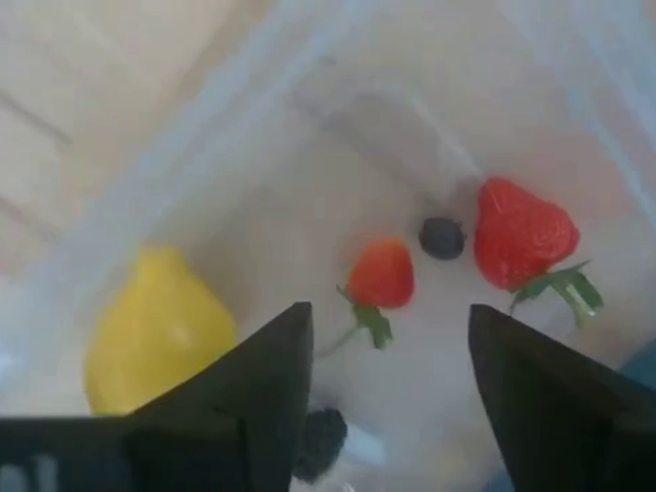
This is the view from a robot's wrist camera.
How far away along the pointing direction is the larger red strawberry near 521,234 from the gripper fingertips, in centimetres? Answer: 2.8 centimetres.
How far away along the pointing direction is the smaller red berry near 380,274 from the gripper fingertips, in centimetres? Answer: 4.3 centimetres.
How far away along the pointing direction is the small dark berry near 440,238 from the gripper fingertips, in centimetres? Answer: 4.8 centimetres.
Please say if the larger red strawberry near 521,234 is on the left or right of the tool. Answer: Right.
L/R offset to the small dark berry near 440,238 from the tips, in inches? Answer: 0.7 inches to the right.
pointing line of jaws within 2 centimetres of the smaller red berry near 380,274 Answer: Yes.
